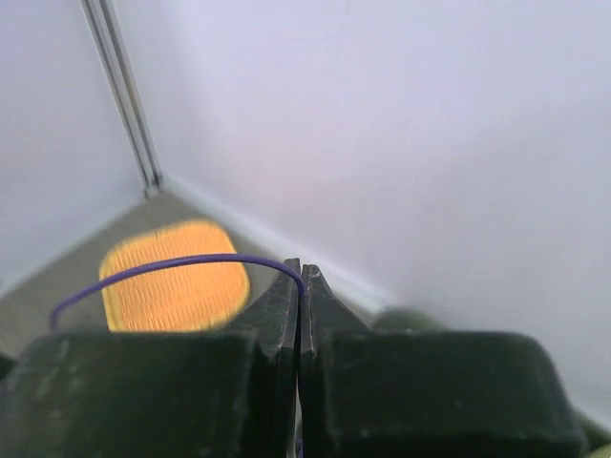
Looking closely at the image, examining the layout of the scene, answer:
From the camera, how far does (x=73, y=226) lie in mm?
662

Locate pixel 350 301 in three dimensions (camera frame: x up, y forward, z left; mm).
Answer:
(-111, 567, -66)

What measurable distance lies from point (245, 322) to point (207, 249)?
534mm

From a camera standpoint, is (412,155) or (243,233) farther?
(243,233)

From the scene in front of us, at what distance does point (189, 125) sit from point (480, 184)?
44.1 centimetres

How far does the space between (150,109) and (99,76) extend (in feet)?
0.281

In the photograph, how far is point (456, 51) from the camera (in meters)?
0.313

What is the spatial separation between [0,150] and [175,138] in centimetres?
24.1

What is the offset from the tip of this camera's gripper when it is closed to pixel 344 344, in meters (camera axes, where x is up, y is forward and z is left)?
(0.008, -0.116, -0.006)

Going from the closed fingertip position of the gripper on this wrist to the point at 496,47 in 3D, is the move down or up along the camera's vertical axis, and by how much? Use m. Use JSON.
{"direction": "up", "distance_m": 0.162}

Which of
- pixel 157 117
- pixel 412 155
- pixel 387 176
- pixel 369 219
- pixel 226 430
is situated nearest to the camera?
pixel 226 430

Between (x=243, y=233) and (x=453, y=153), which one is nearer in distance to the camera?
(x=453, y=153)

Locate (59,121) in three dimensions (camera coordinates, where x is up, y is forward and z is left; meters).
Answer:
(0.163, 0.564, 0.377)

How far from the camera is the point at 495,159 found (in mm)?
349

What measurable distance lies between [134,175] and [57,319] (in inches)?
12.19

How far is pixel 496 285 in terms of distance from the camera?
1.426ft

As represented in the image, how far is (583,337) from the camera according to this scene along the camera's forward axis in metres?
0.408

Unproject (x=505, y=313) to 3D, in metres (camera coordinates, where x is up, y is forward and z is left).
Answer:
(-0.103, 0.452, -0.242)

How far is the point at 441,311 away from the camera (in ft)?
1.691

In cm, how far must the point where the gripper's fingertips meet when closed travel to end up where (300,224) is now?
43.4

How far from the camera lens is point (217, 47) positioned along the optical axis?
461mm

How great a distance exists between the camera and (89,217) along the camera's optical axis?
68.1 cm

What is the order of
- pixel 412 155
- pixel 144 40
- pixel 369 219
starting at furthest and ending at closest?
pixel 144 40
pixel 369 219
pixel 412 155

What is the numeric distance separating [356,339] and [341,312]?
0.197 feet

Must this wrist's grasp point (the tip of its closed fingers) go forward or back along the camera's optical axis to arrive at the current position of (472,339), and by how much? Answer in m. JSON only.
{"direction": "back", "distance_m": 0.115}

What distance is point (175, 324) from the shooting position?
20.01 inches

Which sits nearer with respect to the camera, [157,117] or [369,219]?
[369,219]
